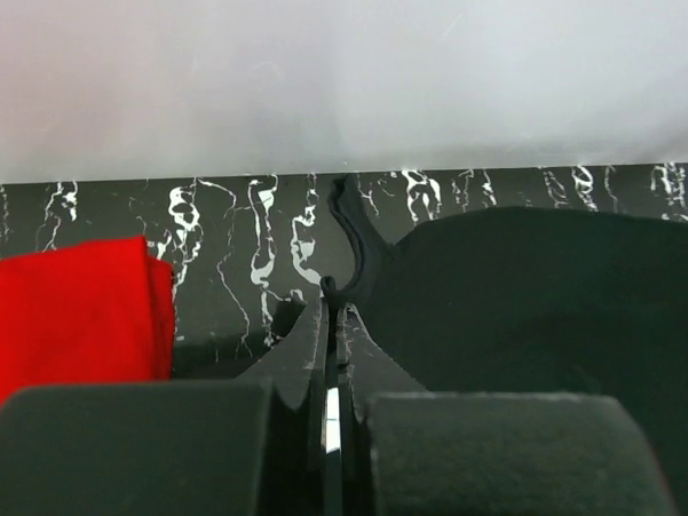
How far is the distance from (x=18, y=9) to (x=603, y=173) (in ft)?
1.900

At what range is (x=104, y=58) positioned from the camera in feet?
0.869

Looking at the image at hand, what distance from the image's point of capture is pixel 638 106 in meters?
0.428

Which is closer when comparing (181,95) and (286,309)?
(181,95)

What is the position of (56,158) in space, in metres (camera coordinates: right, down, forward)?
(-0.229, -0.079, 0.350)

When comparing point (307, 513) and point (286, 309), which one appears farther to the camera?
point (286, 309)

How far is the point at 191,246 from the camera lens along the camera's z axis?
1.277 ft

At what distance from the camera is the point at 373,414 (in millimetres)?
35

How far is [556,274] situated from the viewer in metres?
0.449

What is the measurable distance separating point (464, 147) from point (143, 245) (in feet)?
1.025

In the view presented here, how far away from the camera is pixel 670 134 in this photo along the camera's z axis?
498 mm

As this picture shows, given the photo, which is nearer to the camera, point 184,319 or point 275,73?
point 275,73

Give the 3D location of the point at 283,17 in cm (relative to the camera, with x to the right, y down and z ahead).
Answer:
(-3.6, -14.0, 25.9)

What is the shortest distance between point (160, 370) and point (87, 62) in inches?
8.48

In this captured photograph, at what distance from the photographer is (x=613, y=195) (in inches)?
21.03

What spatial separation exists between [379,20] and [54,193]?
0.302 metres

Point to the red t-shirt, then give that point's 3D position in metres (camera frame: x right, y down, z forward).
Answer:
(65, 312), at (-0.205, 0.040, 0.324)

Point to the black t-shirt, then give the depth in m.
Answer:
[522,291], 0.434 m

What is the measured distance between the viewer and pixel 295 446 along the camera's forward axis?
47 mm
